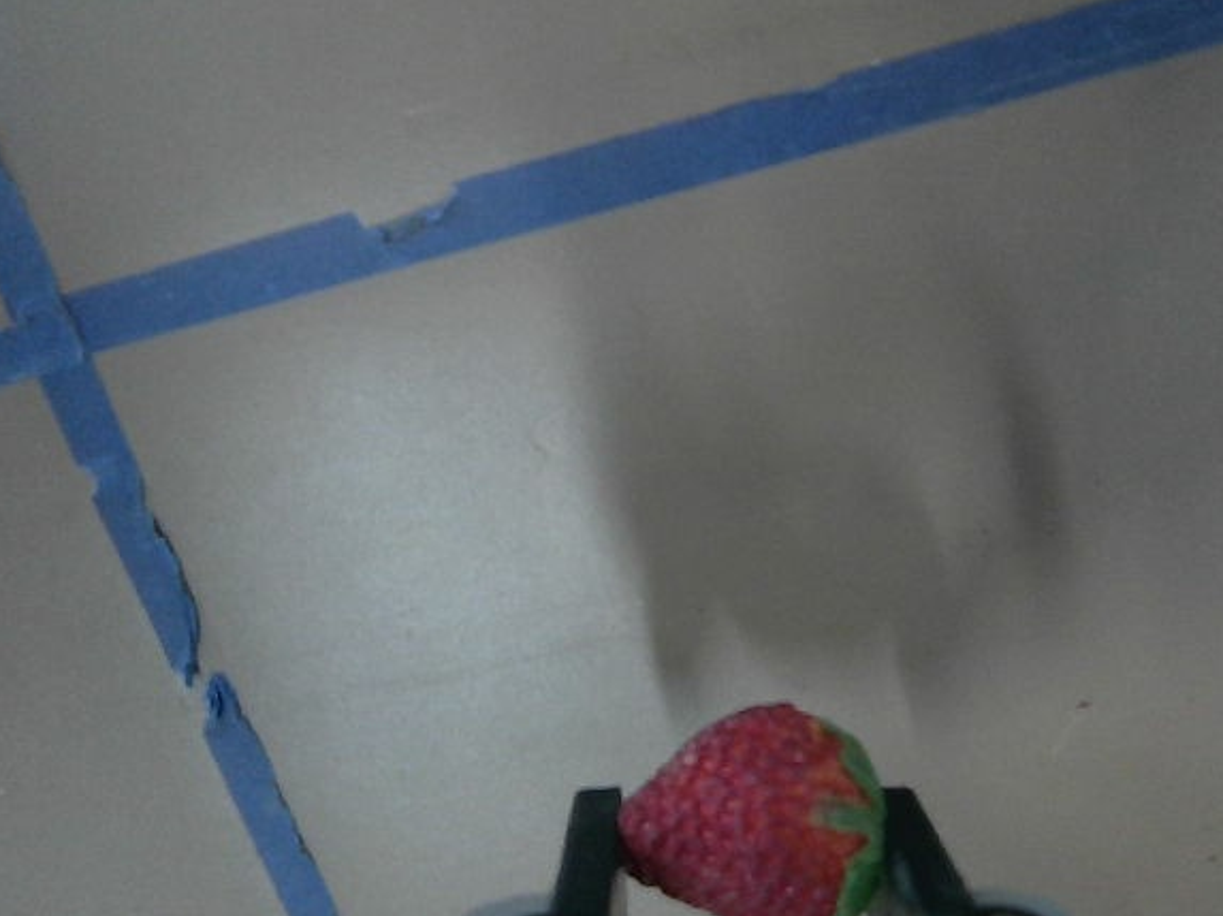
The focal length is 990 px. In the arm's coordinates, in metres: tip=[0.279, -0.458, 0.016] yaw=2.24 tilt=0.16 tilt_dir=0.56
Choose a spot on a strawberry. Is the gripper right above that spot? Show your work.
Strawberry: at (758, 829)
Spot straight below the gripper: (744, 849)
Gap right in the picture ≈ 0.001 m
Gap up in the picture ≈ 0.019 m
Picture right, in the arm's axes = (cos(yaw), sin(yaw)) = (cos(2.24), sin(2.24)) = (-0.620, 0.784)
Picture up, in the arm's axes = (-sin(yaw), cos(yaw)) = (-0.784, -0.620)
Move = gap right · picture right + gap up · picture up = 0.001 · (-0.620, 0.784) + 0.019 · (-0.784, -0.620) = (-0.016, -0.011) m
Target = tip + move = (0.279, -0.458) + (-0.016, -0.011) = (0.263, -0.469) m
Length of the move = √((-0.016)² + (-0.011)²) = 0.019 m
Lined up (within 0.02 m)? 0.019 < 0.02, so yes
